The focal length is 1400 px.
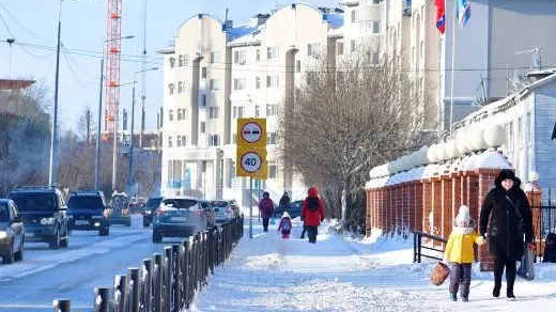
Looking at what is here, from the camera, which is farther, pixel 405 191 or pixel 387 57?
pixel 387 57

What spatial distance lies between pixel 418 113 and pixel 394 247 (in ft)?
85.0

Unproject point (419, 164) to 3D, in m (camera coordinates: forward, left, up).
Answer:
(43.41, -4.40, -0.25)

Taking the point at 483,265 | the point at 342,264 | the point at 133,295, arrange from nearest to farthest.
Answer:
the point at 133,295
the point at 483,265
the point at 342,264

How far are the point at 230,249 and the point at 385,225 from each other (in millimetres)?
18858

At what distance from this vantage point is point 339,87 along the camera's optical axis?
63759 mm

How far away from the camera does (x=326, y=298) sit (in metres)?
20.4

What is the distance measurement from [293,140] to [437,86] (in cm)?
1520

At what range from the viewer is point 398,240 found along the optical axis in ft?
142

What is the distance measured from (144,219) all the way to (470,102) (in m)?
18.5

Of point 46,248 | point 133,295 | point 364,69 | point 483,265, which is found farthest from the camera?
point 364,69

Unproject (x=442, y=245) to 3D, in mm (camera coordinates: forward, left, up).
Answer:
(33738, -3958, -2155)

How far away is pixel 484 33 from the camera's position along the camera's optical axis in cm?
7467

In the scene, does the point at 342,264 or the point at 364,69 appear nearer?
the point at 342,264

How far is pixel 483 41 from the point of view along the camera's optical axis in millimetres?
74744

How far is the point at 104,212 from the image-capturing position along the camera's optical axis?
2265 inches

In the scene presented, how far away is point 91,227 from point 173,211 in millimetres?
10701

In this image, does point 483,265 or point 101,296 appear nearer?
point 101,296

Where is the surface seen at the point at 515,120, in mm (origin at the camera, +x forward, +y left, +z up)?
(58345, -9959, 1496)

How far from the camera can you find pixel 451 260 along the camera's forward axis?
1936 centimetres

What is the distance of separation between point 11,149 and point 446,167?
45315mm

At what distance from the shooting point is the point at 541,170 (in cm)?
5351

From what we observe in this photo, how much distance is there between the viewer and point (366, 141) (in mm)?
62862
